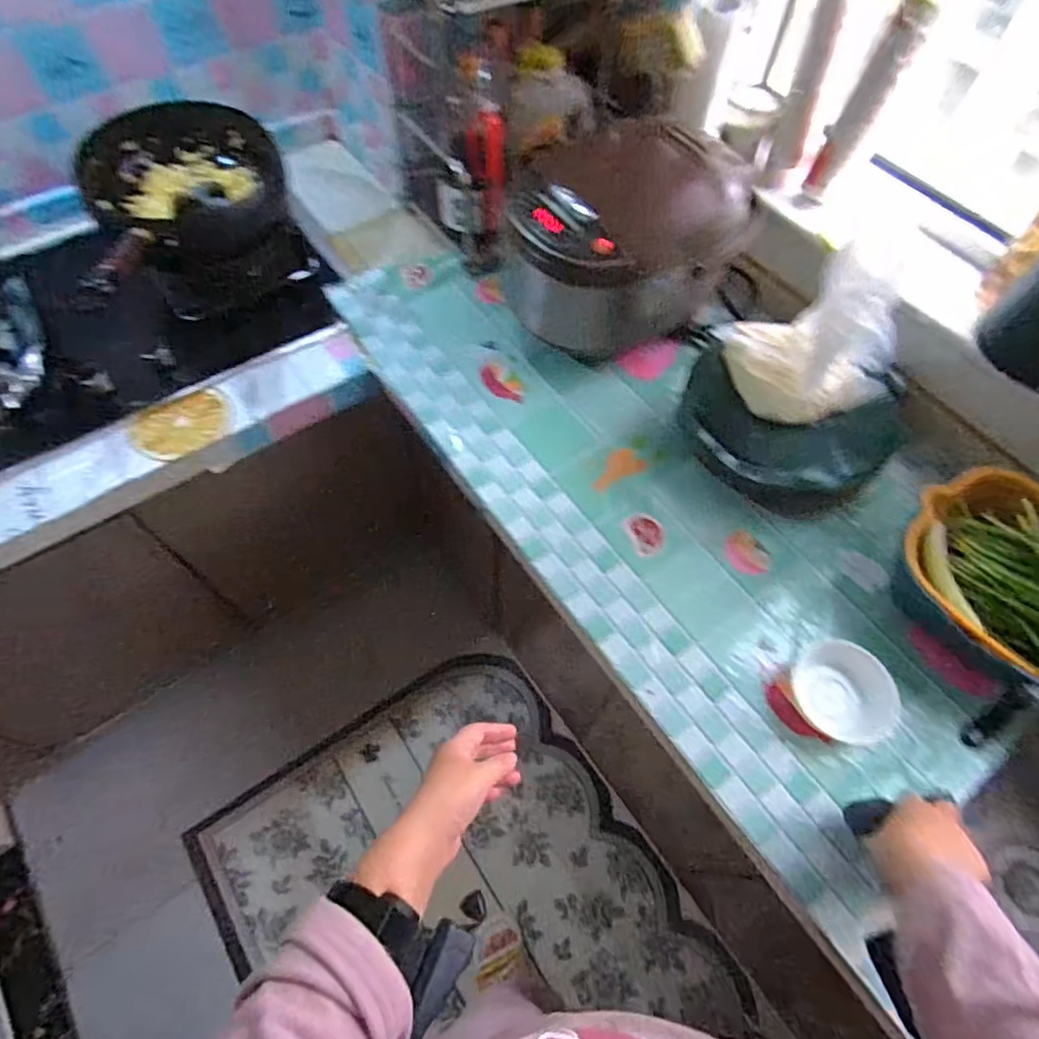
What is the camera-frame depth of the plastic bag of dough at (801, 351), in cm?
71.9
